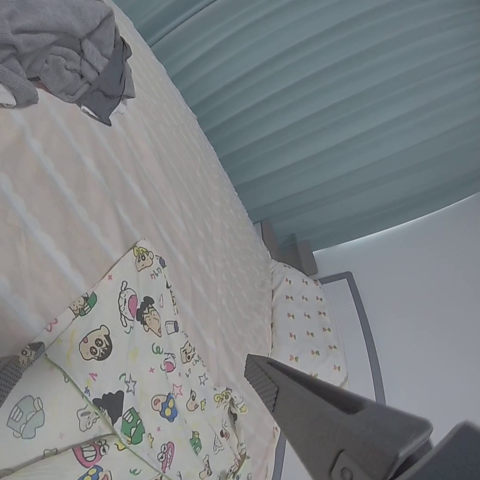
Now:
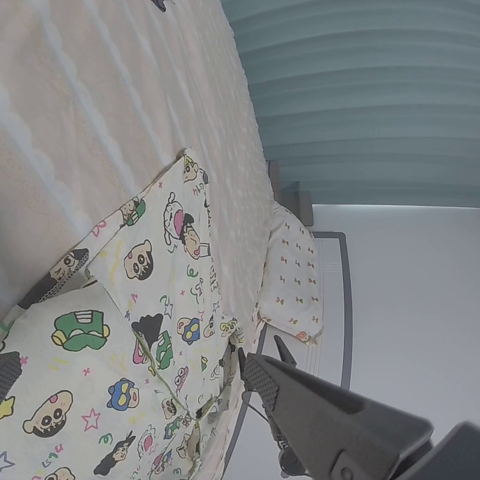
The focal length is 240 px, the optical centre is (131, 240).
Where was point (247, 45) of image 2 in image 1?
[217, 119]
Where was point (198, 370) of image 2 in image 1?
[188, 445]
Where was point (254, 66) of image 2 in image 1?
[223, 138]
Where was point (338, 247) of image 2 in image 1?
[347, 287]
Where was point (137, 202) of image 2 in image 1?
[87, 297]
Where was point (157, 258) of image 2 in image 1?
[115, 340]
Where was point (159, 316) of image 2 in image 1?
[120, 393]
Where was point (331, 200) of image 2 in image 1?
[330, 242]
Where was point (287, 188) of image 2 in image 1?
[285, 243]
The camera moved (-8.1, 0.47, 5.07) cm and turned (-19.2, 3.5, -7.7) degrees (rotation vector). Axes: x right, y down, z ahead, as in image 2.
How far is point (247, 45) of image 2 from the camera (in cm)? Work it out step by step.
Match in image 1: (217, 119)
Lens distortion: too large to triangulate
Estimated depth ≈ 93.6 cm
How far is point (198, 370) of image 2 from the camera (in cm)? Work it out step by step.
Match in image 1: (188, 445)
Lens distortion: too large to triangulate
Estimated depth ≈ 38.3 cm
